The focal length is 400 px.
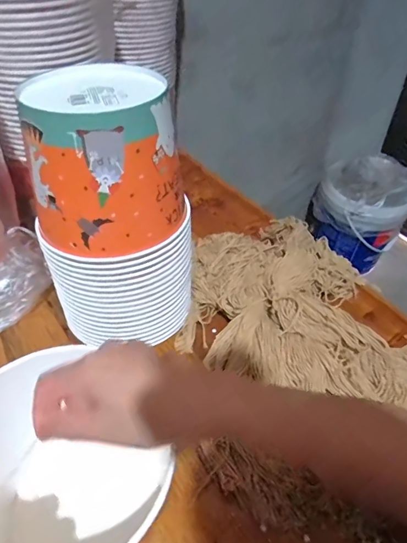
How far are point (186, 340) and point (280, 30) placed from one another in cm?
135.8

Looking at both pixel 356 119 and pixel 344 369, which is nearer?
pixel 344 369

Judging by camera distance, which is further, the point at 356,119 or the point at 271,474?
the point at 356,119

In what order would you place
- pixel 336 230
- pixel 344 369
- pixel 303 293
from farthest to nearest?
pixel 336 230 > pixel 303 293 > pixel 344 369

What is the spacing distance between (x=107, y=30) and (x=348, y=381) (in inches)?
19.80

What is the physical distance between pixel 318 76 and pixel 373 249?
66.2cm

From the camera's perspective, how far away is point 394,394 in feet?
1.380

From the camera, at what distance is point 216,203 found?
73.1cm

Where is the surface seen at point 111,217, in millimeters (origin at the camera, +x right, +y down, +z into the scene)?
(-83, -49, 363)

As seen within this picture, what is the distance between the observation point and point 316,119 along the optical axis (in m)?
1.524

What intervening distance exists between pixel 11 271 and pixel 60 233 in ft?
0.592

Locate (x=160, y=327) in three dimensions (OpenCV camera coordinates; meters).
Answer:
(-0.054, 0.070, 0.497)

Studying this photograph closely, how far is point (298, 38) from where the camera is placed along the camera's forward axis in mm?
1455

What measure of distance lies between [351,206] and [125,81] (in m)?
1.092

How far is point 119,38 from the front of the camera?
663 mm

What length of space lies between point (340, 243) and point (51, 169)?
4.264 ft

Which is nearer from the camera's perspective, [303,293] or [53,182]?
[53,182]

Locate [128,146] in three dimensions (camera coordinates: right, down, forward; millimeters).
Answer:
(-62, -104, 335)

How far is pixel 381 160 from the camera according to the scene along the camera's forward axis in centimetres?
142.8

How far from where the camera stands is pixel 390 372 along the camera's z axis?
1.416 feet

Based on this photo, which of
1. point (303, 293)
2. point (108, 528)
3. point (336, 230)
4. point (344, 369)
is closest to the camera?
point (108, 528)

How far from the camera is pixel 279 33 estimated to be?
143.0 cm

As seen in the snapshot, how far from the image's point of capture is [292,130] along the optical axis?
1.588 meters
